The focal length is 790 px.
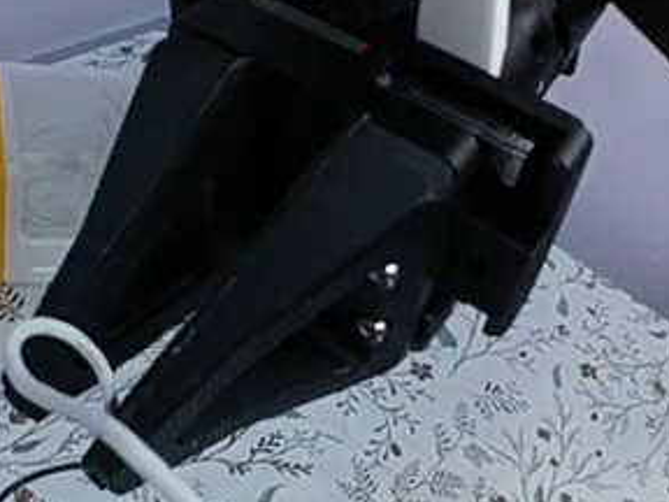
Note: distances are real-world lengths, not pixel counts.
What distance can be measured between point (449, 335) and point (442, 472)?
133 millimetres

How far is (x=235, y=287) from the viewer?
0.453 ft

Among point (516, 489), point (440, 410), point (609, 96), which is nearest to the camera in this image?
point (516, 489)

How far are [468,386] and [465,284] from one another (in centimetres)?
42.1

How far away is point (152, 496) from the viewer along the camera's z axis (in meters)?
0.421

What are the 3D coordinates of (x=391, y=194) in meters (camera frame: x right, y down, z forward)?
(0.010, -0.010, 0.140)

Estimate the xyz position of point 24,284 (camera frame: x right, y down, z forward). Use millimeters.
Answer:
(-206, 25, 501)

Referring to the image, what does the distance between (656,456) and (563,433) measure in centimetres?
8.9

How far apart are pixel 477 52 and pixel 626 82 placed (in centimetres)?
61.9

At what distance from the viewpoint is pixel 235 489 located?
44.7 centimetres

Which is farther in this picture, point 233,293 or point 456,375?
point 456,375

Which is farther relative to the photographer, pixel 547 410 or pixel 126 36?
pixel 126 36

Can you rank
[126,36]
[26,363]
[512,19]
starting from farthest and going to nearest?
[126,36] > [512,19] > [26,363]

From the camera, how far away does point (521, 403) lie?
0.586 meters

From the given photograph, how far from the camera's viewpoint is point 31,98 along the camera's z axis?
1.848 feet

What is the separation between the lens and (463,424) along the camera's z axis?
21.65 inches

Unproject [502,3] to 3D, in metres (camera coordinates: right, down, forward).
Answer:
(0.040, -0.056, 0.176)

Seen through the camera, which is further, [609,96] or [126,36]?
[126,36]

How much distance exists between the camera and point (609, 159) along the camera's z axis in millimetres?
765

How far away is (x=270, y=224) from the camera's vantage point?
14.0 centimetres

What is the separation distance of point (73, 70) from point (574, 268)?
1.620 feet

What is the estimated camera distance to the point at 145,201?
141 millimetres
